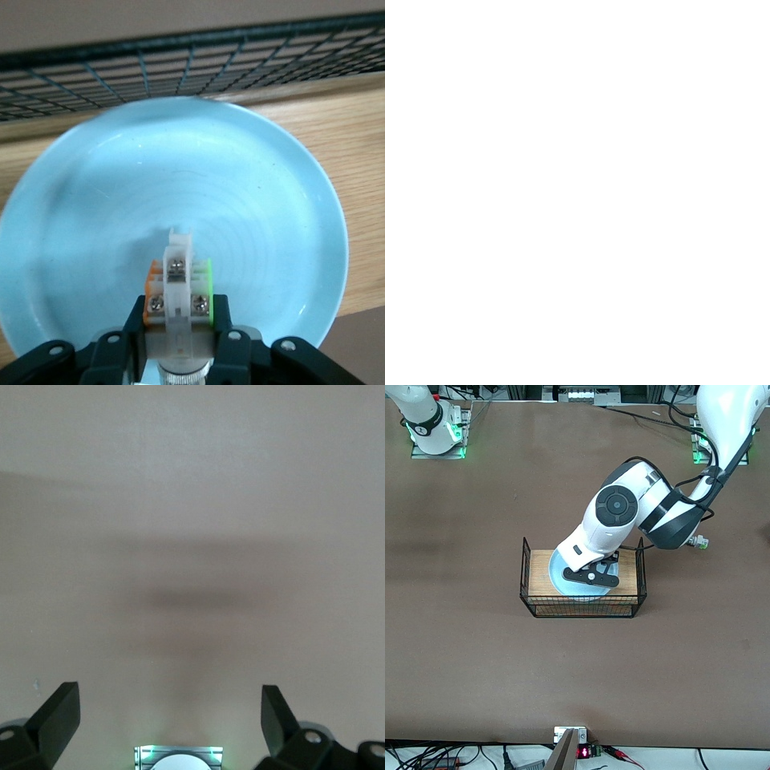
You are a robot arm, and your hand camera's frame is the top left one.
Is pixel <46, 105> at a shallower depth than pixel <54, 129>? True or false?
true
How far do you reckon pixel <273, 317> is from pixel <39, 208>?
15.9 centimeters
I want to know how far pixel <22, 274> is from the camera.
17.1 centimeters
Say whether the pale blue plate at <184, 193> is located less than 10 centimeters from the camera that shot this. True or false?
false
How far into the scene is pixel <273, 317>, counting from the camera?
20.4 centimeters
More than 30 centimeters between the camera and pixel <39, 208>? True or false?
false
Can you measure the pale blue plate at <184, 193> to pixel <46, 105>?
8.5 centimeters
Estimate the camera's range to pixel <311, 197>.
18.8 centimeters
